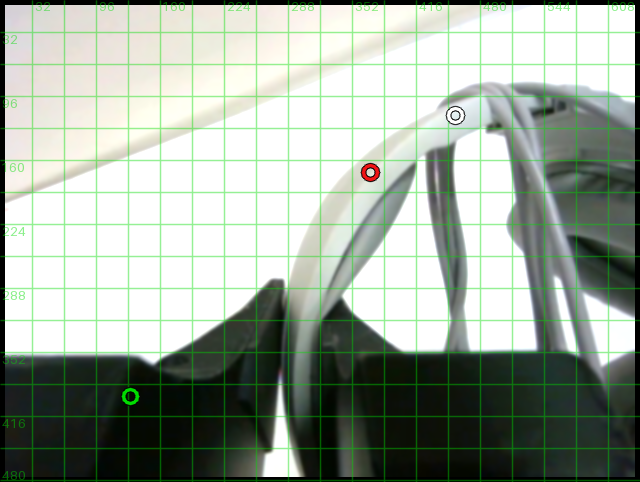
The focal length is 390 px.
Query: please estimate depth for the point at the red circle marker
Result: Looks like 11.1 centimeters.
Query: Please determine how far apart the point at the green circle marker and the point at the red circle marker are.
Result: Somewhere around 9.1 centimeters.
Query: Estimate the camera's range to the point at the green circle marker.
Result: Roughly 3.2 centimeters.
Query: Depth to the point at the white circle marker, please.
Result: Roughly 11.9 centimeters from the viewpoint.
